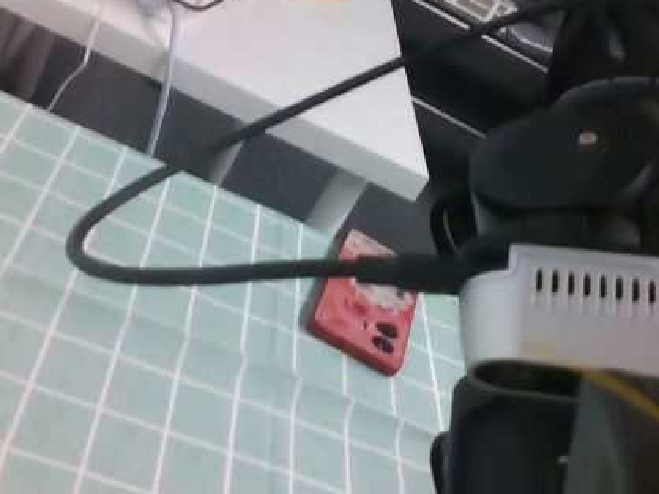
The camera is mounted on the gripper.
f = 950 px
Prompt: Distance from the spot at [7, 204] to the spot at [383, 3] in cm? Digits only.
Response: 96.0

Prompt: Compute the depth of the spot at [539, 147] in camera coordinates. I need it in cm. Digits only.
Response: 30.2

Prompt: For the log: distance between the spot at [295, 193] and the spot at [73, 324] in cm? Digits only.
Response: 152.9

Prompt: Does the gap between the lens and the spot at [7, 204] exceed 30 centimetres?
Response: yep

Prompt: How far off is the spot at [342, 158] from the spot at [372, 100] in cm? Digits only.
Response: 14.6

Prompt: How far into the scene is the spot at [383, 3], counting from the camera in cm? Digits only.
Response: 147.2

